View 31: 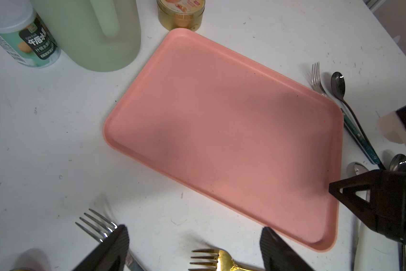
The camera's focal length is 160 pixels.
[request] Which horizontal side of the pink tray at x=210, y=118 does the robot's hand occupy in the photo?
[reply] left
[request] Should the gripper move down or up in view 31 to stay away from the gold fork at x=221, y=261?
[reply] up
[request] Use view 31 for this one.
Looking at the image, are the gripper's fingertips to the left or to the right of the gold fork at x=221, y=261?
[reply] left
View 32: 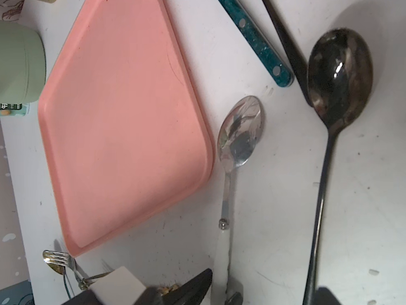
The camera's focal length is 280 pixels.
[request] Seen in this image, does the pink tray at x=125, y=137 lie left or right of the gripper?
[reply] left
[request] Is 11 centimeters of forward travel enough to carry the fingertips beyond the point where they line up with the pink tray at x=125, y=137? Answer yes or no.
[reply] no
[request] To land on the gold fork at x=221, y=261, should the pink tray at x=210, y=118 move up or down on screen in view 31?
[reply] down
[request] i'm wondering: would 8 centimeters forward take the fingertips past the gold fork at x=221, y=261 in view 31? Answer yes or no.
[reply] yes
